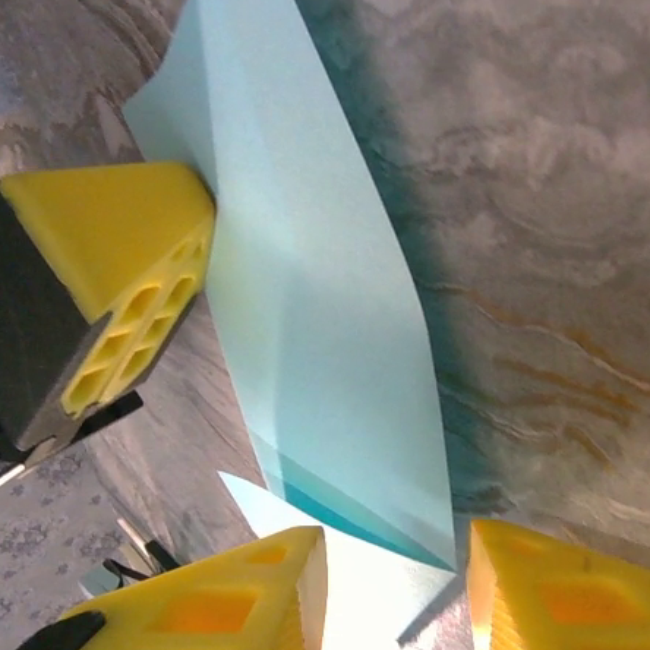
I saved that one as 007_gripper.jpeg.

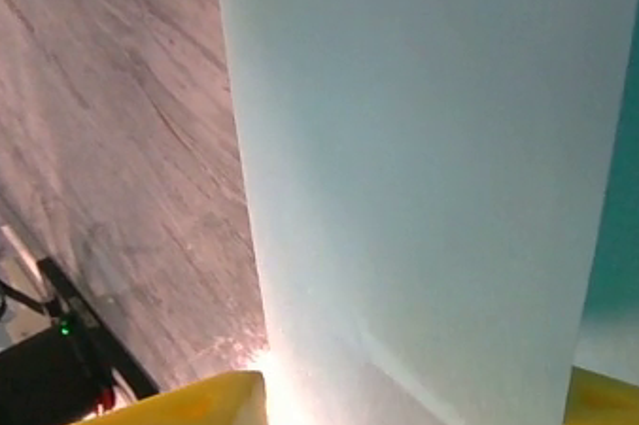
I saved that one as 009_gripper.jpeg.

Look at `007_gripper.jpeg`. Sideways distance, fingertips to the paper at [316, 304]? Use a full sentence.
The sideways correction needed to align the end effector with the paper at [316, 304] is 16 millimetres left.
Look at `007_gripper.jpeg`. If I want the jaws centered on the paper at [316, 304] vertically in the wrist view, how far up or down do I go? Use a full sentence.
The up/down move of the end effector in its own frame that lines it up with the paper at [316, 304] is 27 millimetres up.
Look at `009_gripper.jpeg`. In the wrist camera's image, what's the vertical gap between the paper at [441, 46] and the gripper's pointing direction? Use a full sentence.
The vertical component of the paper at [441, 46]'s offset from the gripper axis, in the wrist image, is 38 millimetres up.
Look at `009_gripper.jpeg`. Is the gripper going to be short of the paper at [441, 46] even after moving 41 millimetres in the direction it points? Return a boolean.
false
